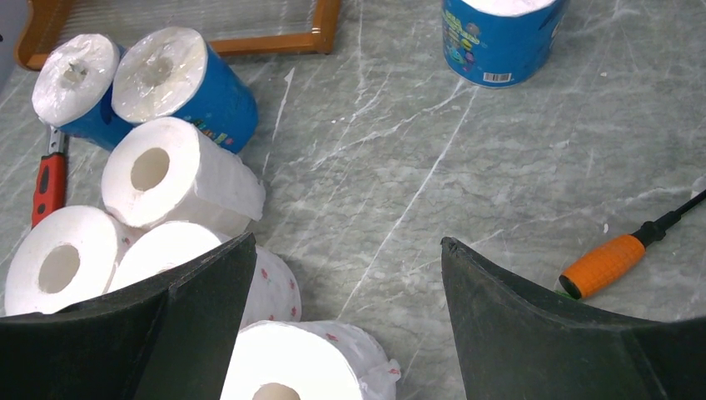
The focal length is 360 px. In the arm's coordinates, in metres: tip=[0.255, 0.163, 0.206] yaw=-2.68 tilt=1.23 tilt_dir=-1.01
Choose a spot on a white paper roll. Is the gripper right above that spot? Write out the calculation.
White paper roll: at (74, 246)
Going straight down, the gripper lands at: (412, 290)
Gap right in the picture: about -0.257 m
Gap up in the picture: about 0.029 m
Picture right, in the arm's axes = (cos(yaw), sin(yaw)) = (cos(-2.68), sin(-2.68)) = (-0.895, -0.445)
Picture up, in the arm's axes = (-sin(yaw), cos(yaw)) = (0.445, -0.895)
Move = gap right * picture right + gap up * picture up = -0.257 * (-0.895, -0.445) + 0.029 * (0.445, -0.895) = (0.243, 0.088) m
New position = tip + move = (0.255, 0.163) + (0.243, 0.088) = (0.498, 0.251) m
Length of the move = sqrt(0.243^2 + 0.088^2) = 0.258 m
Lined up (within 0.02 m)? 0.258 >= 0.02, so no
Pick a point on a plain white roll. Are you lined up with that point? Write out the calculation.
Plain white roll: at (175, 178)
Going straight down, the gripper lands at: (412, 290)
Gap right in the picture: about -0.180 m
Gap up in the picture: about 0.085 m
Picture right, in the arm's axes = (cos(yaw), sin(yaw)) = (cos(-2.68), sin(-2.68)) = (-0.895, -0.445)
Picture up, in the arm's axes = (-sin(yaw), cos(yaw)) = (0.445, -0.895)
Move = gap right * picture right + gap up * picture up = -0.180 * (-0.895, -0.445) + 0.085 * (0.445, -0.895) = (0.199, 0.004) m
New position = tip + move = (0.255, 0.163) + (0.199, 0.004) = (0.454, 0.167) m
Length of the move = sqrt(0.199^2 + 0.004^2) = 0.199 m
Lined up (within 0.02 m)? 0.199 >= 0.02, so no
